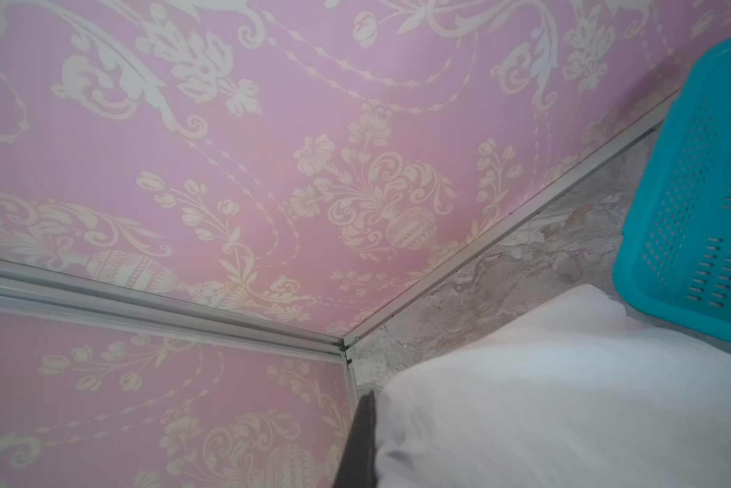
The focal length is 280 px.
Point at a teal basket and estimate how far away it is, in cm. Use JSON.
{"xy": [699, 258], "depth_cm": 30.8}
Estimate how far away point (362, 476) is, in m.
0.06
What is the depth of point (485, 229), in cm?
50.1
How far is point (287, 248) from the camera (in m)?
0.42
